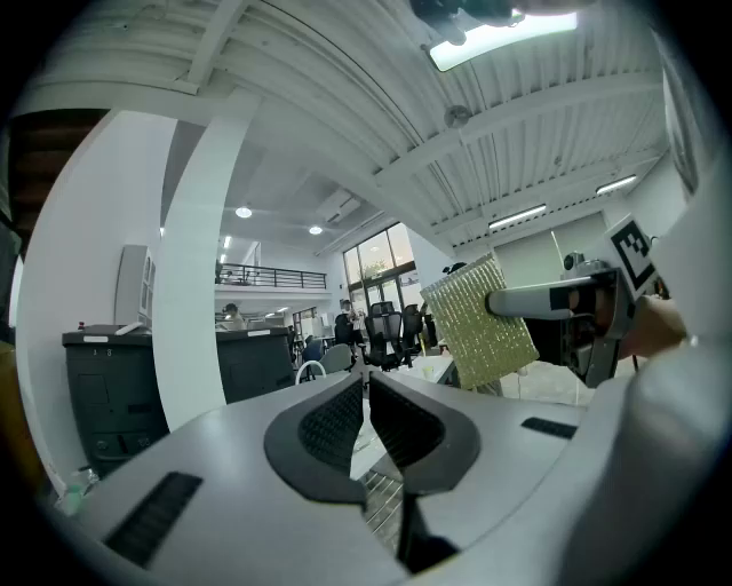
[request] distance from camera to the surface at 397,174 (centimetres)?
[reply] Roughly 163 centimeters
[request] Based on this photo, what's the distance between the surface at 360,301 and the surface at 378,139 (centimetres)?
[reply] Roughly 579 centimeters
[request] Is the surface at 360,301 or is the surface at 492,175 the farther one from the camera?
[reply] The surface at 360,301
[request] What's the distance to the surface at 257,157 from the camera position (centimetres)?
[reply] Roughly 288 centimeters
[request] 200 centimeters: is the surface at 378,139 farther than that from the camera? True or false?
[reply] False
